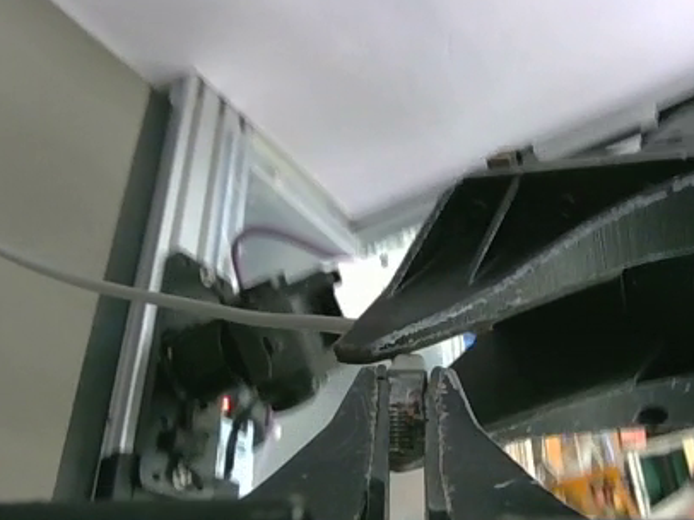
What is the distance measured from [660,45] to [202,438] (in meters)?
0.575

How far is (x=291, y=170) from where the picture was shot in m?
0.797

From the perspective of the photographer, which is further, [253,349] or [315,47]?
[315,47]

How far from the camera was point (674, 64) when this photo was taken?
682 mm

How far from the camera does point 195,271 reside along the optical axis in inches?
22.60

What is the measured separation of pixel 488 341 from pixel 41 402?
0.326 m

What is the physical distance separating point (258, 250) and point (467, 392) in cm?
51.4

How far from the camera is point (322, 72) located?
2.288ft

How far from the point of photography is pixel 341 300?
1.505ft

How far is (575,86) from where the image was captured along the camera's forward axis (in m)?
0.705

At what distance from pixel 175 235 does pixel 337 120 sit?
25.5 centimetres

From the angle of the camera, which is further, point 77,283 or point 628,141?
point 628,141

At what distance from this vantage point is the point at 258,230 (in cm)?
69.0

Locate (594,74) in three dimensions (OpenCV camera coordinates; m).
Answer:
(0.260, -0.195, 0.693)

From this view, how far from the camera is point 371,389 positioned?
0.125m

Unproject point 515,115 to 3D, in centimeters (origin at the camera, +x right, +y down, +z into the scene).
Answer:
(18.8, -16.1, 74.1)

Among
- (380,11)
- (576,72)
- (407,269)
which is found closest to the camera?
(407,269)

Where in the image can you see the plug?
(407,411)
